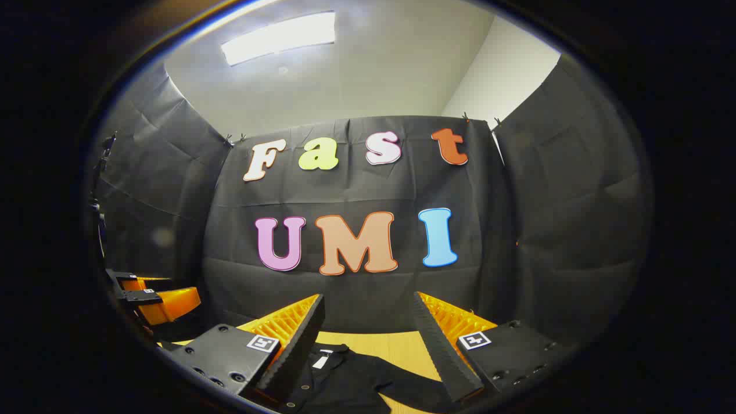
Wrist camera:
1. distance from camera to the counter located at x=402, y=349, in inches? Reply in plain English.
The estimated depth of the counter located at x=402, y=349 from the camera is 21 in.
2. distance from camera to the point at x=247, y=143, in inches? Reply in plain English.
The estimated depth of the point at x=247, y=143 from the camera is 45 in.
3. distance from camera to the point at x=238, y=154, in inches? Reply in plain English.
The estimated depth of the point at x=238, y=154 from the camera is 43 in.
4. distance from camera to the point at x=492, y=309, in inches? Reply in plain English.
The estimated depth of the point at x=492, y=309 from the camera is 27 in.
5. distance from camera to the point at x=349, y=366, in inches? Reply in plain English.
The estimated depth of the point at x=349, y=366 from the camera is 16 in.
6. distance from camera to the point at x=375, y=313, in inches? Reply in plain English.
The estimated depth of the point at x=375, y=313 from the camera is 28 in.
